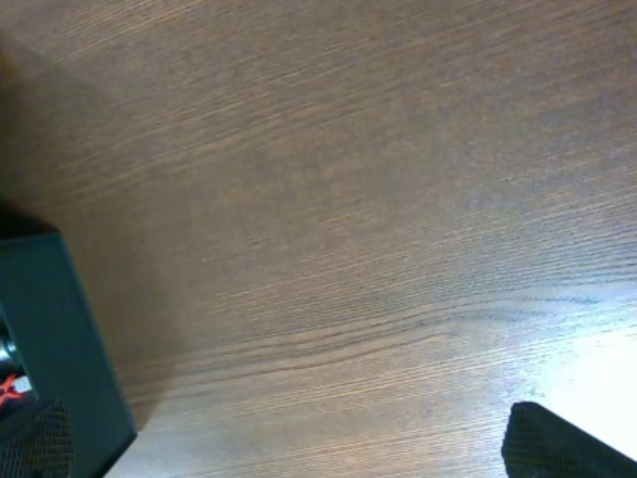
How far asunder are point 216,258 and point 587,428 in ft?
0.96

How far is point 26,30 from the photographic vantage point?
1.146ft

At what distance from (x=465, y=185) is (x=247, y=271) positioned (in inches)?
6.52

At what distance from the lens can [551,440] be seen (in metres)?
0.08

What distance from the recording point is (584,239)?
1.093 feet

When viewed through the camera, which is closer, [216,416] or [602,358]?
[602,358]

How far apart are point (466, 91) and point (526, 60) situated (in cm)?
4.0

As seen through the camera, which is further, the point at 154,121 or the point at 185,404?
the point at 185,404

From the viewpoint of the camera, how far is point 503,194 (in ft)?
1.09

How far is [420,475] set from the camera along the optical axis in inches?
14.58

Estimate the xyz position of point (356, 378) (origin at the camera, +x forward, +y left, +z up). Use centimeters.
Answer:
(36.4, -2.8, -10.5)

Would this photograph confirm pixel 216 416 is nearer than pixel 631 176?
No

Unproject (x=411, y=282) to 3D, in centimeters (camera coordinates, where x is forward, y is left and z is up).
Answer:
(34.9, -6.6, -3.1)

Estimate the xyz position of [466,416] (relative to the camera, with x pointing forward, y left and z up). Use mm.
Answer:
(359, -108, -131)

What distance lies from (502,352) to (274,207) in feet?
0.63

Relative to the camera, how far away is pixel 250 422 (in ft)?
1.24

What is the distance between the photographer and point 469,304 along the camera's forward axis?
13.66 inches

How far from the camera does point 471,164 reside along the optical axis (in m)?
0.33

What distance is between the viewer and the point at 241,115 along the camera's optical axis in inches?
13.51

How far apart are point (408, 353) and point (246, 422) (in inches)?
5.49

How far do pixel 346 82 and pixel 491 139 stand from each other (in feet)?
0.34
